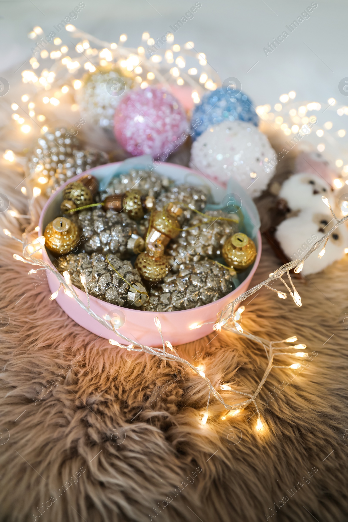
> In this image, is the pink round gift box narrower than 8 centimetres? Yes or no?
no
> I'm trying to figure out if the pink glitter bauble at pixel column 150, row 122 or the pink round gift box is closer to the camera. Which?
the pink round gift box
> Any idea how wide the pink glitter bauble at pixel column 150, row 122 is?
approximately 8.2 centimetres
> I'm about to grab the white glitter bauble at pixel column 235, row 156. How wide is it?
approximately 8.8 centimetres
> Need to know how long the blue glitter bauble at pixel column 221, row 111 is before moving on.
approximately 6.8 centimetres
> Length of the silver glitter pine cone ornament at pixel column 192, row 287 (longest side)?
approximately 8.8 centimetres
